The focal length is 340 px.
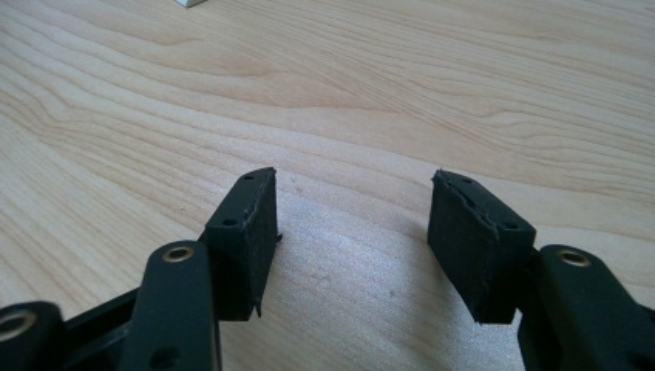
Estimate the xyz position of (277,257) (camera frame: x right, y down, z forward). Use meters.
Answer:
(-0.015, 0.022, 0.104)

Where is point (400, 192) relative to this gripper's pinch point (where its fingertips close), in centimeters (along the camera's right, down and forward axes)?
(1.7, -0.6, 0.5)

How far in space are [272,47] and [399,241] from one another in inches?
4.57

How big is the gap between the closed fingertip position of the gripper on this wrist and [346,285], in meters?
0.03

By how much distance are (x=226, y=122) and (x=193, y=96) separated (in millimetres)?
23

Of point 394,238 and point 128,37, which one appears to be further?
point 128,37

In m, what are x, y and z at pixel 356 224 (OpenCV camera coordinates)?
(0.010, 0.013, 0.110)

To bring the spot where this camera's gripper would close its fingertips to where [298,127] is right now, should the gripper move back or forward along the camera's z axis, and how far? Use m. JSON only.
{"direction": "forward", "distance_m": 0.022}

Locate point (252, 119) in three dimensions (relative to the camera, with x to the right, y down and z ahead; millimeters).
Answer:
(-30, -27, 137)

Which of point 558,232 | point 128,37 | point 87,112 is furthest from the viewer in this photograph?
point 128,37

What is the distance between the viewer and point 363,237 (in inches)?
4.25

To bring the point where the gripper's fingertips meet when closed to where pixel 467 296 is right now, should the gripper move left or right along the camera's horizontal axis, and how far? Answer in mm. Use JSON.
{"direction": "right", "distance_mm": 24}

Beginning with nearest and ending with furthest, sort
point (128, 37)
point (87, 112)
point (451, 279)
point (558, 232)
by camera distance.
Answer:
point (451, 279), point (558, 232), point (87, 112), point (128, 37)

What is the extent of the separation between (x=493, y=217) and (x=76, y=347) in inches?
3.32

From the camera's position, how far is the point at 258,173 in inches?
3.65

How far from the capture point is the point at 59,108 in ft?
0.46

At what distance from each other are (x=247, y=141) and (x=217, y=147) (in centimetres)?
1.2

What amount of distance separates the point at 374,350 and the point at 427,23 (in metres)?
0.16

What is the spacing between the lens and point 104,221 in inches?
4.32

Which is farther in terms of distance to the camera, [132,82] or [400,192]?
[132,82]

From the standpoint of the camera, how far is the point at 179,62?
0.519ft

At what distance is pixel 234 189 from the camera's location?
84 millimetres

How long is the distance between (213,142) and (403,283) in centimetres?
8.6

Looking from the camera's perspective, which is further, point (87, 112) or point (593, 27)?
point (593, 27)

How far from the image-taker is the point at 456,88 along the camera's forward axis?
14.9cm

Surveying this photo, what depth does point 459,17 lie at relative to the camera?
18.4 centimetres

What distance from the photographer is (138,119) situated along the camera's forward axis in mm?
136
